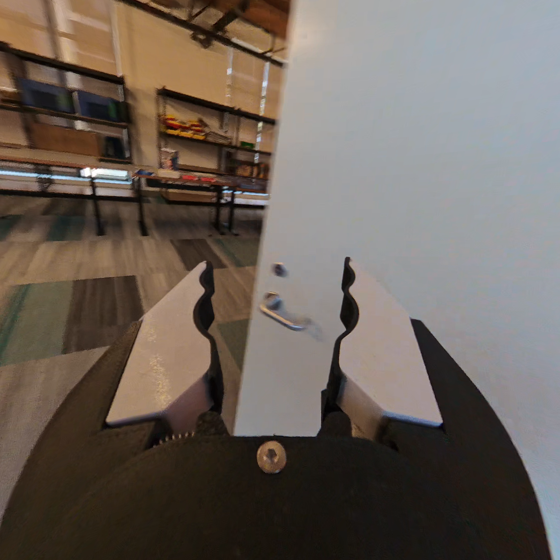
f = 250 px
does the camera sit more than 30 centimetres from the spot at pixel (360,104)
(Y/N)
Y
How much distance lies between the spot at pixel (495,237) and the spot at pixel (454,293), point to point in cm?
10.9
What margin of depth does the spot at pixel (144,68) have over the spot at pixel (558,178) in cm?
376.7
